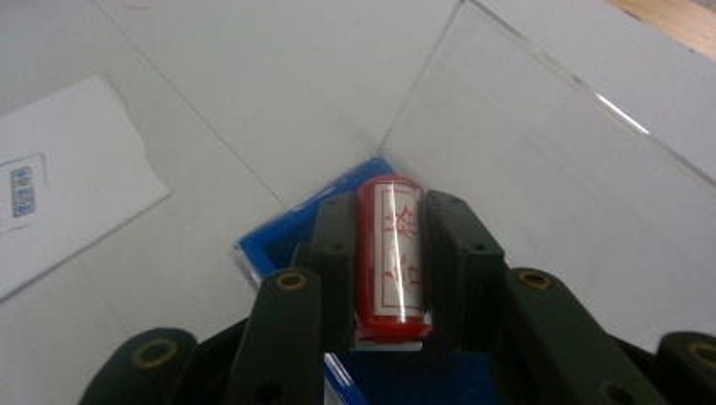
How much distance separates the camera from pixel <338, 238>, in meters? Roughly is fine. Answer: I'd estimate 0.08 m.
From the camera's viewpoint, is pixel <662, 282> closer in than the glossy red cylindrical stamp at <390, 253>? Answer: No
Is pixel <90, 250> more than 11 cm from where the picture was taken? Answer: Yes
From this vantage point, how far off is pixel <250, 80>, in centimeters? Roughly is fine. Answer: Its depth is about 23 cm.
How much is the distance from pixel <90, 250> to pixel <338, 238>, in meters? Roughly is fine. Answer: I'd say 0.16 m.
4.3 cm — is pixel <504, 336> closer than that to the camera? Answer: No
